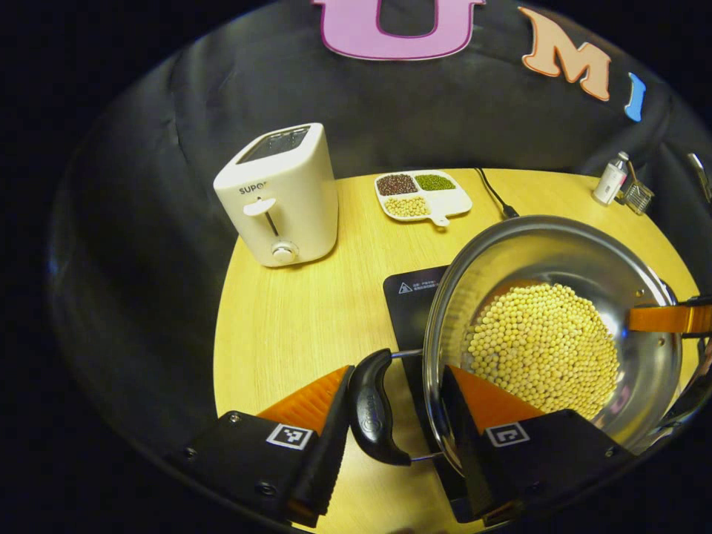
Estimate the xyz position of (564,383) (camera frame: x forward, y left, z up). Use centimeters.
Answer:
(11.7, -17.0, -11.5)

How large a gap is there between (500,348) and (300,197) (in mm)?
246

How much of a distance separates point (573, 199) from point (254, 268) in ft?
2.202

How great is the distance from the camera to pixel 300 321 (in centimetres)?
26.1

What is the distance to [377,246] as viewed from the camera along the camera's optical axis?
0.323m

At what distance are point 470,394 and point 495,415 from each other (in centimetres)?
2.3

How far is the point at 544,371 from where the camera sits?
0.430ft

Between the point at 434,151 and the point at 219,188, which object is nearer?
the point at 219,188

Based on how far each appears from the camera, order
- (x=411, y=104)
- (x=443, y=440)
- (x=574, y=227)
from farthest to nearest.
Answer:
(x=411, y=104)
(x=574, y=227)
(x=443, y=440)

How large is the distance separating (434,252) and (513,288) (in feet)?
0.452

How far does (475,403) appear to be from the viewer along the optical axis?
0.082 meters

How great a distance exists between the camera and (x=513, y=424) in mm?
54

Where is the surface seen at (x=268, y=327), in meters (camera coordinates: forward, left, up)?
(0.259, 0.106, -0.079)

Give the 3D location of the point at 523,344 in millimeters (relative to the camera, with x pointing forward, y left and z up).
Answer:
(151, -137, -74)

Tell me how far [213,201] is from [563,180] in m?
0.860

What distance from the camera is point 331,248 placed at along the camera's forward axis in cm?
31.6

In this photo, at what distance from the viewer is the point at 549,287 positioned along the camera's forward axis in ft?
0.573

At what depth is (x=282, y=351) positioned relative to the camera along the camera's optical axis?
237mm

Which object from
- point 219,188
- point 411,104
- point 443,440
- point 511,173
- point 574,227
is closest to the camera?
point 443,440

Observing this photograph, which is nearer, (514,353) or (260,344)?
(514,353)

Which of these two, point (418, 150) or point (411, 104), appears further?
point (418, 150)

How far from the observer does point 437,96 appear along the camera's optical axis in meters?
0.302

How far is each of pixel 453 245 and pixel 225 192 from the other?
29.5 centimetres
